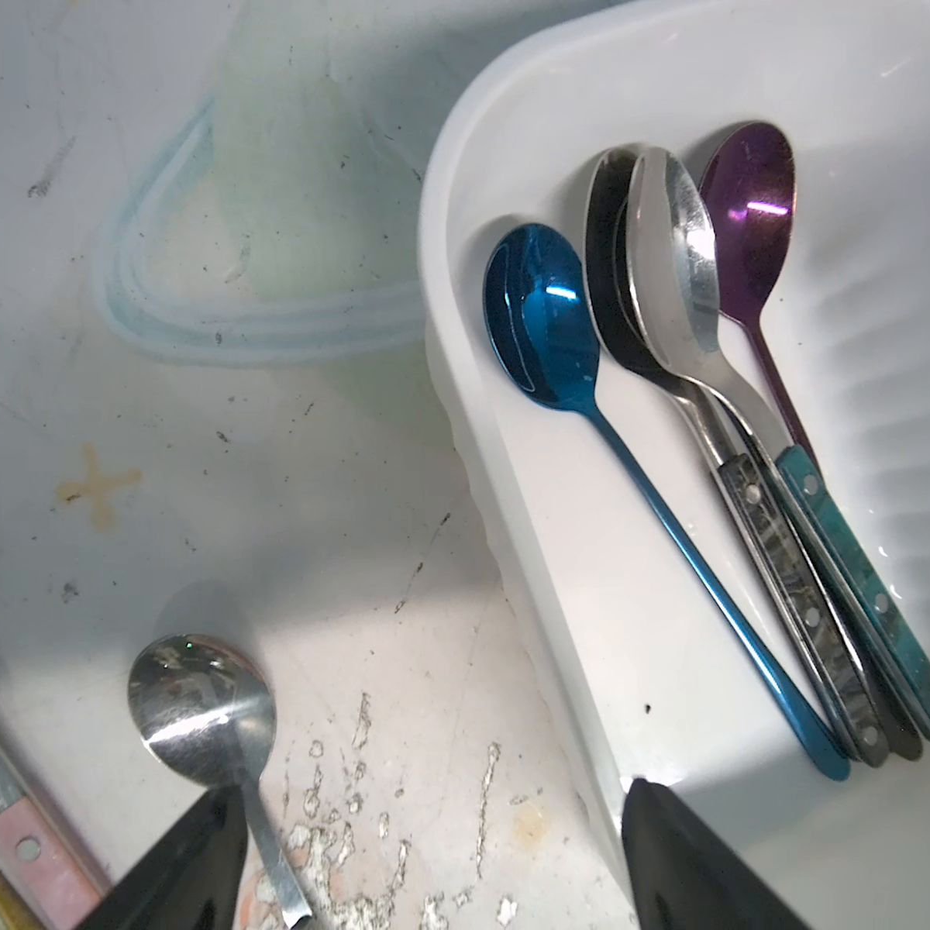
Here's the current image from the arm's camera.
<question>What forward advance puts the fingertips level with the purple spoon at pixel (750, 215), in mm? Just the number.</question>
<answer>121</answer>
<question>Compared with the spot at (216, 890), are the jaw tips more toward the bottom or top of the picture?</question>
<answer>top</answer>
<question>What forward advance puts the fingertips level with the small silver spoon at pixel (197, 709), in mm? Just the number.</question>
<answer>37</answer>
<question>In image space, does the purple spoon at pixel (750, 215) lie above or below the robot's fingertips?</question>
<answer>above</answer>
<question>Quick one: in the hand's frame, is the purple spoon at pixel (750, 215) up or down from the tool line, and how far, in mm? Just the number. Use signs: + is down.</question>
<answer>-85</answer>
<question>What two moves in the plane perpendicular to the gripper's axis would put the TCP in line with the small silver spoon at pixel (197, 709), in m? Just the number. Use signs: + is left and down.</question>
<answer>[0.064, 0.024]</answer>
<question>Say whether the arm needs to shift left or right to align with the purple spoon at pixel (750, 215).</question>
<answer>right</answer>
